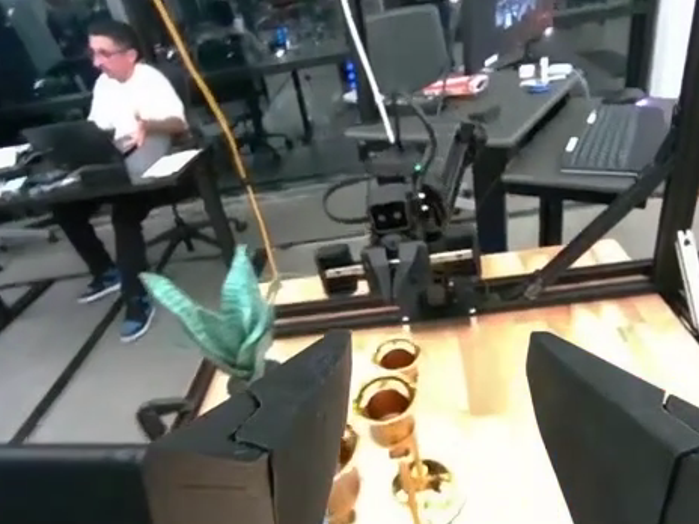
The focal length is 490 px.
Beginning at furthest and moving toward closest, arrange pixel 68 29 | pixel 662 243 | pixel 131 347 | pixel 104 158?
pixel 68 29, pixel 131 347, pixel 104 158, pixel 662 243

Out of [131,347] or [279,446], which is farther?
[131,347]

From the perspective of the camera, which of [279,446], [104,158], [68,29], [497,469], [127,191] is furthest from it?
[68,29]

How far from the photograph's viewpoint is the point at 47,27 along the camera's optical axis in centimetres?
323.6

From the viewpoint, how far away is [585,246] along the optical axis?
28.33 inches

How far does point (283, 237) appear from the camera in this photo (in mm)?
3141

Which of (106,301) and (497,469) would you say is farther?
(106,301)

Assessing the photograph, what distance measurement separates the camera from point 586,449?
75mm

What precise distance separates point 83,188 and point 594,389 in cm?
231.7

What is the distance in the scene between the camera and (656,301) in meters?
0.741

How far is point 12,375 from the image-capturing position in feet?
7.895

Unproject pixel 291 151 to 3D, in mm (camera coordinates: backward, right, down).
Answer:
(-3852, -441, -859)

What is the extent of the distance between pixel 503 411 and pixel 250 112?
11.335 feet

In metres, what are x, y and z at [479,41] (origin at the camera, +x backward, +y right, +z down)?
(-1.056, 0.289, -0.488)

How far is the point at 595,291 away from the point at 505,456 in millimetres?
357

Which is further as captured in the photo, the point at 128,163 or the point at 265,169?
the point at 265,169

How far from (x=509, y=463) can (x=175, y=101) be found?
225.7 cm

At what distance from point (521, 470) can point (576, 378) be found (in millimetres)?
546

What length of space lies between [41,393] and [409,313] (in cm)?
209.3

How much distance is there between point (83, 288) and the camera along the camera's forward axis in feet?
9.938

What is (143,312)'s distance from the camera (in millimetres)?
2569

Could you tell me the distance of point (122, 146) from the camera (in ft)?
7.362

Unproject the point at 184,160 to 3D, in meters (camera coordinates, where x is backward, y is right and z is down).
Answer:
(-2.129, -0.691, -0.429)
